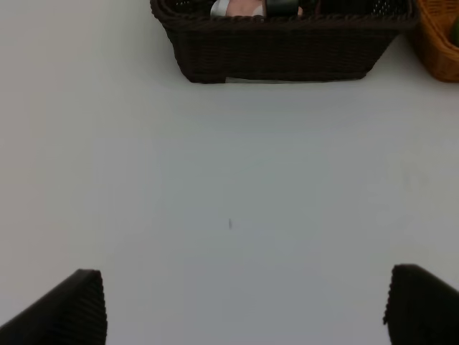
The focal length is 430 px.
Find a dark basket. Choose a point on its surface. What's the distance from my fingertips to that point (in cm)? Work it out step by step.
Where the fingertips would meet: at (245, 280), depth ~ 12.4 cm
Dark basket: at (280, 54), depth ~ 51.7 cm
Ahead = object depth - fingertip depth = 51.7 - 12.4 = 39.3 cm
Right of the fingertips ~ 5.2 cm
Down from the fingertips ~ -17.2 cm
Total distance = sqrt(ahead**2 + right**2 + down**2) = sqrt(39.3**2 + 5.2**2 + (-17.2)**2) = 43.2 cm
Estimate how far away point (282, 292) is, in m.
0.383
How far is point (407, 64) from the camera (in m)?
0.618
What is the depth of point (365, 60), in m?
0.534
